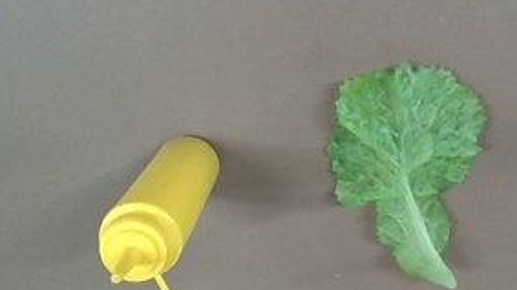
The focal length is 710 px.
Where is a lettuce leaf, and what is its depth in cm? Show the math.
Pixel: (404, 154)
Endpoints: (386, 245), (419, 66)
Size in pixels = √((419 - 386)² + (245 - 66)²) = 182 px
Physical size ≈ 13.9 cm
Distance = focal length · physical size / size in pixels = 710 · 13.9 / 182 = 54.2 cm
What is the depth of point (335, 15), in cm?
50.4
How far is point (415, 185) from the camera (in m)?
0.523
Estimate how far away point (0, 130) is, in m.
0.525
